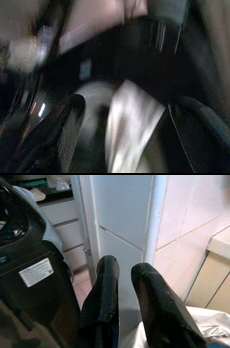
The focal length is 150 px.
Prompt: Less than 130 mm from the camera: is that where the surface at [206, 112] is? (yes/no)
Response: yes

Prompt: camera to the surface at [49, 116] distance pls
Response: 72 mm

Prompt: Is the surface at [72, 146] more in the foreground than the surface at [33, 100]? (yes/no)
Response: yes

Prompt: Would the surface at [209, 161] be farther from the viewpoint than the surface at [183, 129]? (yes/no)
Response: no

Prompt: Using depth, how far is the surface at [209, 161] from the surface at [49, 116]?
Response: 74 mm

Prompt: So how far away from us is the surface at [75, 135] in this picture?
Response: 83 mm

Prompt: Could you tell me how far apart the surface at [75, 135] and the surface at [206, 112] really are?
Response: 69 mm

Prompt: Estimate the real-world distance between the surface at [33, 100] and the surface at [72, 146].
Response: 413 mm

